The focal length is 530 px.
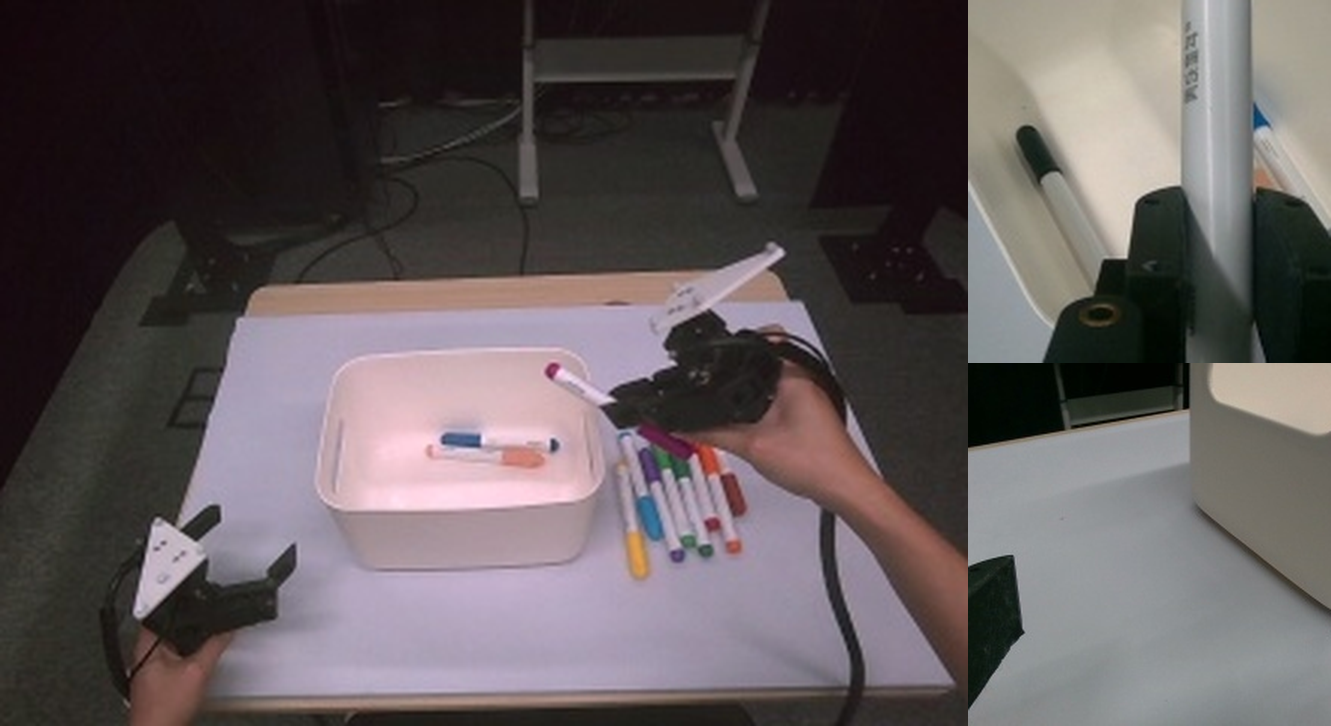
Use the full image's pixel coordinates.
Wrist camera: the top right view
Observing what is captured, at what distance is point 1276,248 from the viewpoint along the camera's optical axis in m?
0.08

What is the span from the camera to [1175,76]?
1.251 feet

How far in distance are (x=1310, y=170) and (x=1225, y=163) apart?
0.813 ft

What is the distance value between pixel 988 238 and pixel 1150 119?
13.4 cm

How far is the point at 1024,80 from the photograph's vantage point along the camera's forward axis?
38.4 centimetres

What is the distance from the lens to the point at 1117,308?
0.07 meters

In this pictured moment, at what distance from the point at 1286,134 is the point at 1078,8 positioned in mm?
165

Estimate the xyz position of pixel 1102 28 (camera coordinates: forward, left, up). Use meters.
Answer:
(0.386, 0.034, 0.112)

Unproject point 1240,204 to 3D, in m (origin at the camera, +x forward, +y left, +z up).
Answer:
(0.096, -0.017, -0.004)

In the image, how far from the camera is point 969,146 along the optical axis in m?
0.25

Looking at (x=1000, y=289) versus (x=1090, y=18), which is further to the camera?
(x=1090, y=18)

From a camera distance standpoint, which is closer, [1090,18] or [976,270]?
[976,270]

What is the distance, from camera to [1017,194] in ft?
1.04

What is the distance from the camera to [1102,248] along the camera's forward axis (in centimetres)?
31.7

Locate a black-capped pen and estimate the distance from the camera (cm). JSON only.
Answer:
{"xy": [1058, 197], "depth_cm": 32.6}

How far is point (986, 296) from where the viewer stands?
0.33 metres

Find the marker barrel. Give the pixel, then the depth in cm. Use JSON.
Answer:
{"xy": [1216, 143], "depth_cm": 9.8}

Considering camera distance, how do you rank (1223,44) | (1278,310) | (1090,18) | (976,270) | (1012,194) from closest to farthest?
1. (1278,310)
2. (1223,44)
3. (1012,194)
4. (976,270)
5. (1090,18)

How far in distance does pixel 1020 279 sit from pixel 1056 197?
0.16 metres
